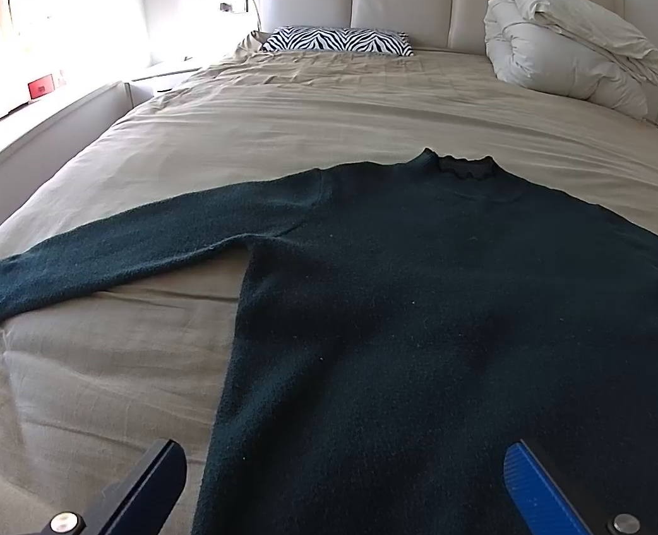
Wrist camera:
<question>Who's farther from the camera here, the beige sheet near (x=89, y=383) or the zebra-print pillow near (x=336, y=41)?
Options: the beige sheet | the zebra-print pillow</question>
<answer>the zebra-print pillow</answer>
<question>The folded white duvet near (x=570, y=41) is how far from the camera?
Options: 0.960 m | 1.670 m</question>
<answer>0.960 m</answer>
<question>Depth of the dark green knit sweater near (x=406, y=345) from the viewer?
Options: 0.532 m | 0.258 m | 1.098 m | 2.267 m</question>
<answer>0.258 m</answer>
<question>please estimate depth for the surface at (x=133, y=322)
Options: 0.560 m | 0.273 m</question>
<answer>0.273 m</answer>
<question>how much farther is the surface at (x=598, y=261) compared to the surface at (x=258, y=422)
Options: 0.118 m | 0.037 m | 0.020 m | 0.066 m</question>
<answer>0.118 m</answer>
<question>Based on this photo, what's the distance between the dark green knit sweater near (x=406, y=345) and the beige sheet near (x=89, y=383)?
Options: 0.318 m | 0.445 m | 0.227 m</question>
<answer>0.227 m</answer>
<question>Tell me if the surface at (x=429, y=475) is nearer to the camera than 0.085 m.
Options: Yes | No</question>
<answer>No</answer>
